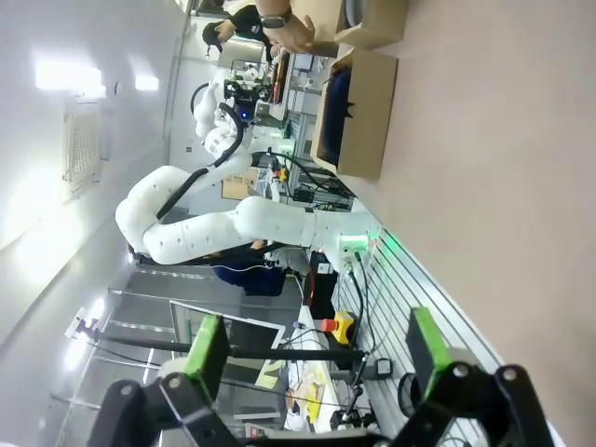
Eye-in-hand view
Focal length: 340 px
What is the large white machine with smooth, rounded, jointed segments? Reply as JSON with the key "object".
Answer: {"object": "robot arm"}
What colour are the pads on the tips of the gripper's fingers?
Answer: Bright green
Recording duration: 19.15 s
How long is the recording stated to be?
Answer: 19.15 s
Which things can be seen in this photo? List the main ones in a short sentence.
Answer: There are white robot arms, cardboard boxes, a tabletop, a black gripper, cables, a monitor and people.
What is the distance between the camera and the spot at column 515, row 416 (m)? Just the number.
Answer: 0.07
